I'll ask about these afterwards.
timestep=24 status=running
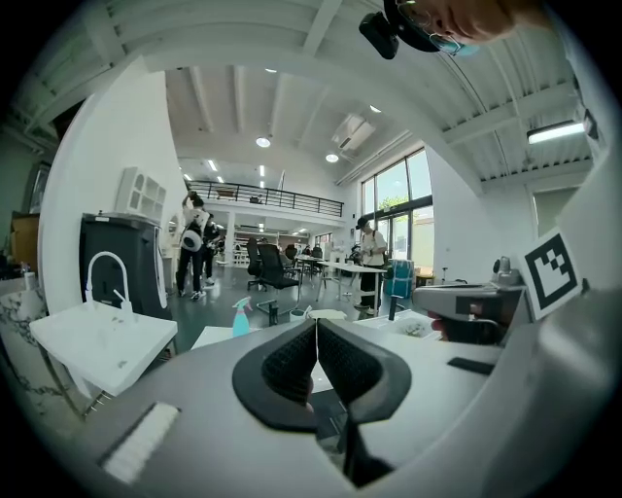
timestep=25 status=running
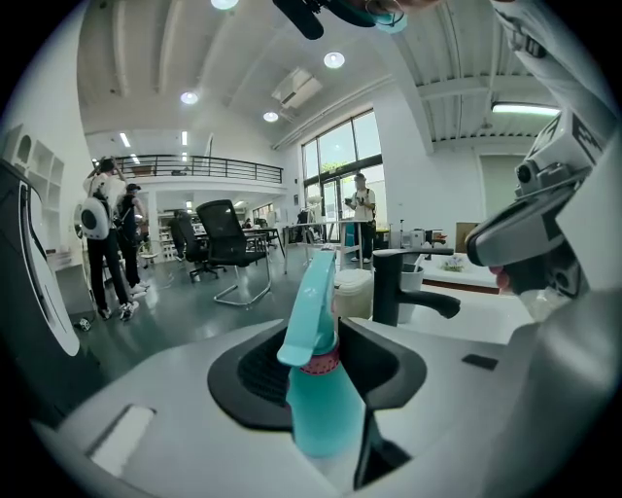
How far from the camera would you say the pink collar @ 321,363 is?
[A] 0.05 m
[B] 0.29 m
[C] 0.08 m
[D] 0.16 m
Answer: C
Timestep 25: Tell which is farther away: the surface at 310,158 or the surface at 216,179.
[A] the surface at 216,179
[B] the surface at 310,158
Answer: B
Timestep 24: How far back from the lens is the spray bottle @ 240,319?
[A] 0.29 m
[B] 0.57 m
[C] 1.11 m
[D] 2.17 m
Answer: B
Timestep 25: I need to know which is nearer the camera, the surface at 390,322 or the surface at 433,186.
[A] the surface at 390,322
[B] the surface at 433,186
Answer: A
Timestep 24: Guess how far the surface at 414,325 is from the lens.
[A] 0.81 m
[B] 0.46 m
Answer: A
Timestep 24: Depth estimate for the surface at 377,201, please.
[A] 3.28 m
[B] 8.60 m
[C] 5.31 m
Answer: C
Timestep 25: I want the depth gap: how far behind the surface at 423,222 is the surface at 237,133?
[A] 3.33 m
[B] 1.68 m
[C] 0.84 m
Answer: B
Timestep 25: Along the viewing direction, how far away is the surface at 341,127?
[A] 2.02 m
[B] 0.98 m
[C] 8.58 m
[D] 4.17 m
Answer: D
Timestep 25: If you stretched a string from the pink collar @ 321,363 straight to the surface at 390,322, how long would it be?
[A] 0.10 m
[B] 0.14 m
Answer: B
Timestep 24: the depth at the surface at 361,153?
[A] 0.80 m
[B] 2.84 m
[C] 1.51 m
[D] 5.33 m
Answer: D
